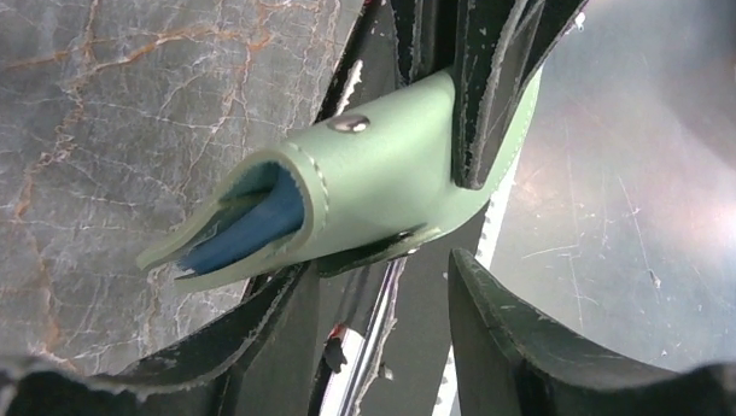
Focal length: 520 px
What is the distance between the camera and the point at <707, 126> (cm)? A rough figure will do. 48 centimetres
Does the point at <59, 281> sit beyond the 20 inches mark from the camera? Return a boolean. False
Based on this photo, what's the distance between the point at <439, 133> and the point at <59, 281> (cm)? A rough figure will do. 17 centimetres
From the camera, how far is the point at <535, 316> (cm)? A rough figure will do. 9 centimetres
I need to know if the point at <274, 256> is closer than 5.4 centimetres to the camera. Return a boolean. False
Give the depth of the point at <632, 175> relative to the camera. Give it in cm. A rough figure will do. 41 centimetres
